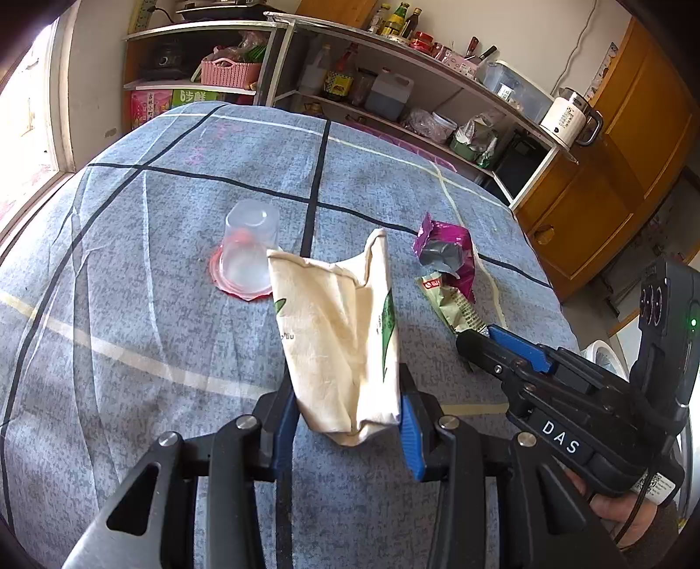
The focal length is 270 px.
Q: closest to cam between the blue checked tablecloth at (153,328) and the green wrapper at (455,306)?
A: the blue checked tablecloth
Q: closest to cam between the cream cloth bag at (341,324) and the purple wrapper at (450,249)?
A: the cream cloth bag
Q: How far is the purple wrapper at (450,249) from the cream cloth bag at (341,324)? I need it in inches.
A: 4.2 inches
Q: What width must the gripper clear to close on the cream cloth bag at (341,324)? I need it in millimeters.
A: 44 millimeters
